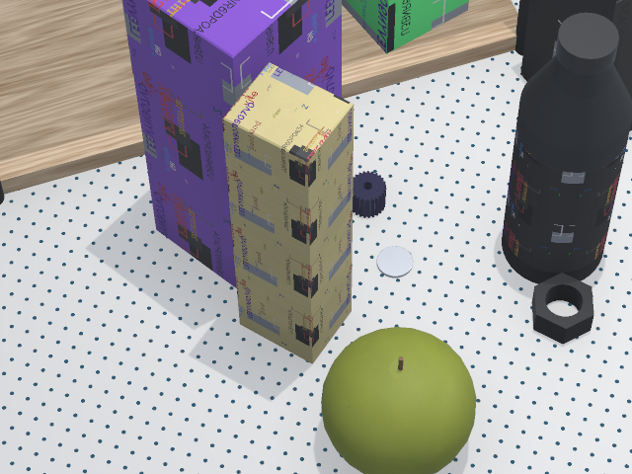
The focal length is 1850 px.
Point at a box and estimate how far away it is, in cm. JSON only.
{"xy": [291, 209], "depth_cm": 91.3}
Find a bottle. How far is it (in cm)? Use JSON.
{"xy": [568, 155], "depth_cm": 95.2}
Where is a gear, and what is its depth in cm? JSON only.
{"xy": [368, 195], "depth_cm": 107.1}
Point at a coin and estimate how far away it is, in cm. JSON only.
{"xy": [394, 262], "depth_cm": 106.4}
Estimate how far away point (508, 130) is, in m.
1.118
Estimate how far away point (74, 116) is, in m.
1.111
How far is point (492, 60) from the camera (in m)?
1.149
